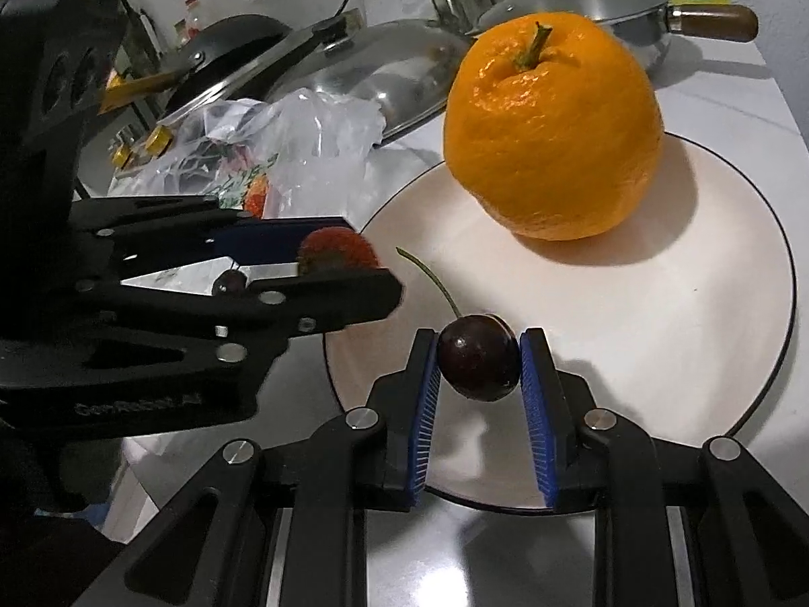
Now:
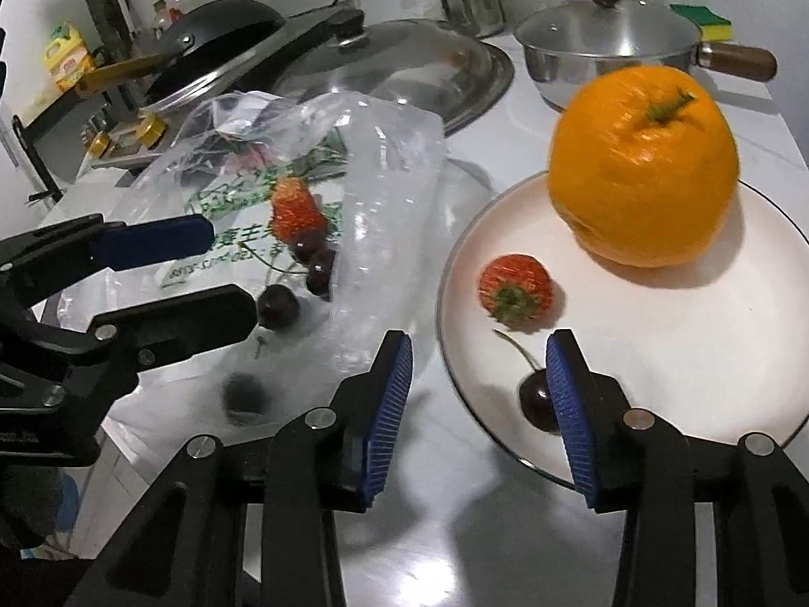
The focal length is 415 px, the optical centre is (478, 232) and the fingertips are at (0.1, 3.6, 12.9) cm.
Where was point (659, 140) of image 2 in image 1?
[522, 84]
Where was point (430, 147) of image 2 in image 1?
[357, 132]
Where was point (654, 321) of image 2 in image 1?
[576, 304]
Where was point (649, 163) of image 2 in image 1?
[510, 111]
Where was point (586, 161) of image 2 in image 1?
[456, 121]
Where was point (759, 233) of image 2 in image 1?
[713, 200]
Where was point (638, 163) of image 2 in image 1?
[498, 112]
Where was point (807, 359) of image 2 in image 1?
[756, 346]
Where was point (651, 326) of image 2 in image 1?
[573, 309]
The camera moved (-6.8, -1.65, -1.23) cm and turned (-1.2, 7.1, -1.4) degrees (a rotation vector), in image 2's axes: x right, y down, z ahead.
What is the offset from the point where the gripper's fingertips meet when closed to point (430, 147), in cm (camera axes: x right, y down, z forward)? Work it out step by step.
In image 1: (357, 132)
Lens distortion: small
With the camera's turn undone = (357, 132) rotated by (1.2, -7.1, 1.4) degrees = (301, 114)
Disparity in x = 301 - 430 = -129 px
Pixels from centre = 301 - 478 = -177 px
Depth = (focal length · move right - pixels from centre · move ahead) / disparity = (415 · (-6.8) - (-177) · (-1.23)) / (-129) = (-2822 - 217.71) / (-129) = -3039.71 / (-129) = 23.6 cm
Right of the camera = (x - centre x) · depth / focal length = (430 - 478) · 23.6 / 415 = -2.7 cm
Down from the camera = (y - centre y) · depth / focal length = (147 - 232) · 23.6 / 415 = -4.8 cm
From the fingertips = (right, down, depth) - fingertips = (-2.7, -4.8, 23.6) - (0.1, 3.6, 12.9) = (-2.8, -8.4, 10.7) cm
Between the fingers? no
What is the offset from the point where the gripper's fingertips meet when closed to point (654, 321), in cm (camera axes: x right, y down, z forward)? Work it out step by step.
In image 1: (576, 304)
Lens distortion: too large to triangulate
Depth ≈ 18.2 cm
Right of the camera ≈ 8.4 cm
Down from the camera ≈ 4.2 cm
From the fingertips = (right, down, depth) - fingertips = (8.4, 4.2, 18.2) - (0.1, 3.6, 12.9) = (8.3, 0.6, 5.3) cm
Between the fingers? no
